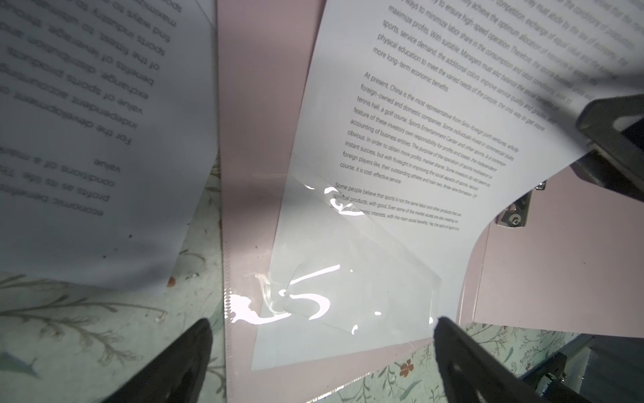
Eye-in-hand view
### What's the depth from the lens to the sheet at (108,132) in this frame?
~9.4 cm

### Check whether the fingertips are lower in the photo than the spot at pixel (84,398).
no

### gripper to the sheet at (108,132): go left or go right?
left

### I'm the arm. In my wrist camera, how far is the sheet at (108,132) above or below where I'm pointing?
up: 7.0 cm

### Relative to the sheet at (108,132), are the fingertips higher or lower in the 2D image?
lower

